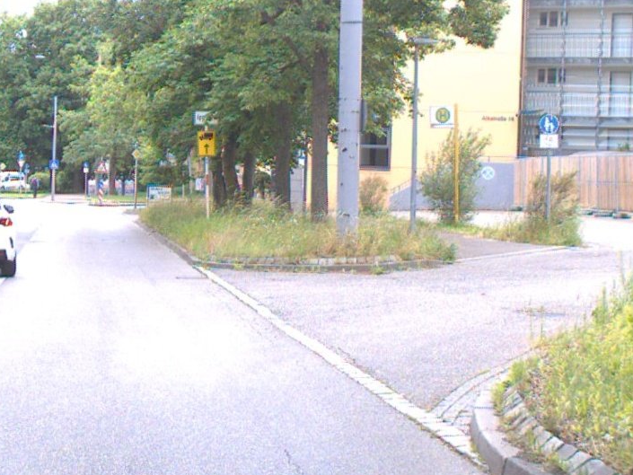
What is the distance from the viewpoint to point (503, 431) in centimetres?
870

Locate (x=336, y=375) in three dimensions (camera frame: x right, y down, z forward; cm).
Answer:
(16, 108, 1211)

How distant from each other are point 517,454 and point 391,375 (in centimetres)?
405

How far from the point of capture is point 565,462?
7.57m

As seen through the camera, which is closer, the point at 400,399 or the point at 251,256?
the point at 400,399

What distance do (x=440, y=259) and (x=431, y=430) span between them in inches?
706

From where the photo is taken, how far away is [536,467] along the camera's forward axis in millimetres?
7763

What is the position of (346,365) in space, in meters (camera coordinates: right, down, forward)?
(0.25, 1.06, 12.84)

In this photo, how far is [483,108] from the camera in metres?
71.8

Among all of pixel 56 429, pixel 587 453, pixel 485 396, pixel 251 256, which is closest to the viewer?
pixel 587 453

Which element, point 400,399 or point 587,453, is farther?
point 400,399

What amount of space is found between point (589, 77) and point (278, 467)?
67.7m

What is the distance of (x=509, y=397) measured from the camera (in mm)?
9713

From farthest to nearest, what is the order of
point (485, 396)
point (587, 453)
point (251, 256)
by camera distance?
point (251, 256), point (485, 396), point (587, 453)

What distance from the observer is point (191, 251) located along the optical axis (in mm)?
29823

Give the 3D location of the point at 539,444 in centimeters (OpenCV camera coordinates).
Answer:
(117, 105, 804)

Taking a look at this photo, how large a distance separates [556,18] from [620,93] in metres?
4.87

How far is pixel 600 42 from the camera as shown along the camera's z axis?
72500 millimetres

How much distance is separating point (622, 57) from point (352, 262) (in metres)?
48.6

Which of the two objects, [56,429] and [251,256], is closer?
[56,429]

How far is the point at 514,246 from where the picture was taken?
1241 inches

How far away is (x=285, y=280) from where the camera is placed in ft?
76.3

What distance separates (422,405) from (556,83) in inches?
2573
